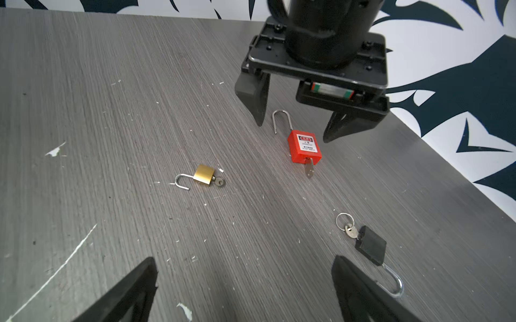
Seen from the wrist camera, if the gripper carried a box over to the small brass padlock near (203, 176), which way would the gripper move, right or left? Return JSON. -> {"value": "left"}
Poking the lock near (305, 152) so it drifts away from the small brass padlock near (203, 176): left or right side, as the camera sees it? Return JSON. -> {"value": "left"}
